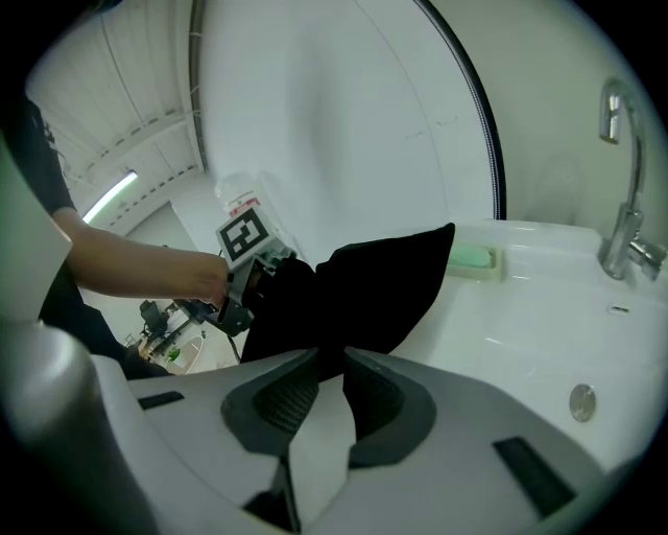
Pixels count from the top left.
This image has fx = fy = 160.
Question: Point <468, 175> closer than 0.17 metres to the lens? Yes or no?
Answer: No

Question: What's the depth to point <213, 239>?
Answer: About 2.729 metres

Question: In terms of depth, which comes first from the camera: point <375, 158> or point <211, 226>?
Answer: Point <375, 158>

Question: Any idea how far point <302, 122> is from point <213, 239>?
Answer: About 3.294 metres

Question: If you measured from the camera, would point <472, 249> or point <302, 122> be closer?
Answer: Point <472, 249>

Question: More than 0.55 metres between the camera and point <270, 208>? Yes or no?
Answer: Yes

